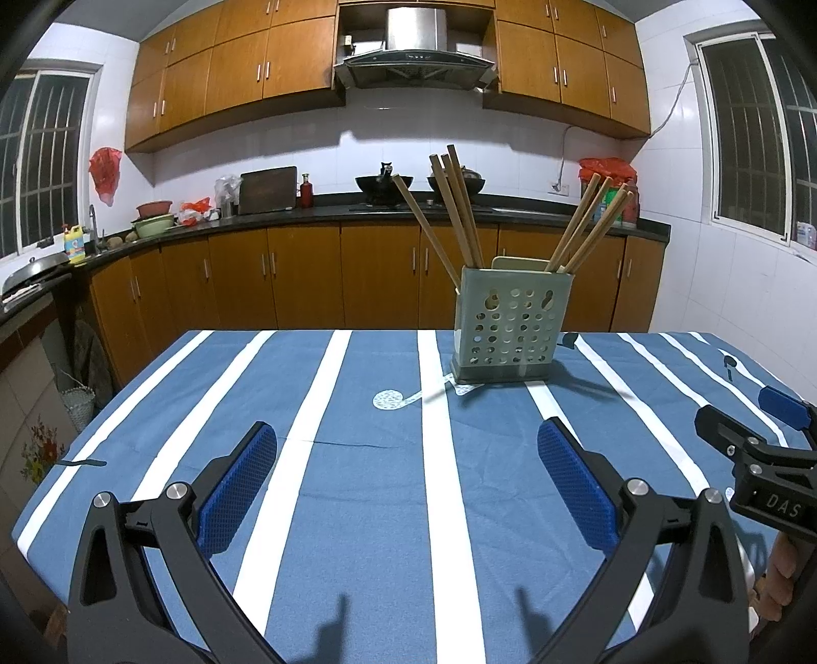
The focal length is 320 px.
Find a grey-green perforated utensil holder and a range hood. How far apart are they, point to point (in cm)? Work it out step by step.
Grey-green perforated utensil holder: at (511, 310), depth ≈ 34.1 cm
Range hood: at (412, 65), depth ≈ 122.7 cm
Offset in the image plane ≈ 138.5 cm
Depth offset = 122.7 - 34.1 = 88.6 cm
Total distance = √(offset in the image plane² + depth offset²) = √(138.5² + 88.6²) = 164.4 cm
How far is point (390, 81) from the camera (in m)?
1.483
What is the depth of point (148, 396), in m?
0.309
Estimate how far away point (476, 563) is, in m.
0.170
